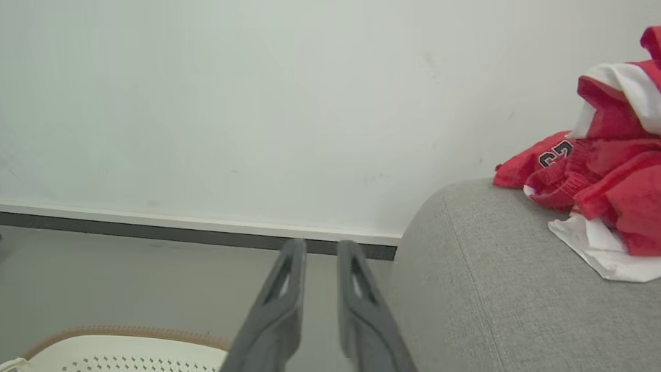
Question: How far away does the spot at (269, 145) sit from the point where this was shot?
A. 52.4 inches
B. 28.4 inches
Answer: B.

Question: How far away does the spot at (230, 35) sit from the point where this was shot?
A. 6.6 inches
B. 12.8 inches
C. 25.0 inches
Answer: C.

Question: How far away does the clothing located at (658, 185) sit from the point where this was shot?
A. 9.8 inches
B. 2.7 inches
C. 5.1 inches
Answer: A.

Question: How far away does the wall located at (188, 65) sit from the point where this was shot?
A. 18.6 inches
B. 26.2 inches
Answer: B.

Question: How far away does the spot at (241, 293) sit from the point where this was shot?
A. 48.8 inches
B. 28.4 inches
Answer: B.

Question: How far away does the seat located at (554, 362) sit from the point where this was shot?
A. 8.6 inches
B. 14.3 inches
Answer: A.

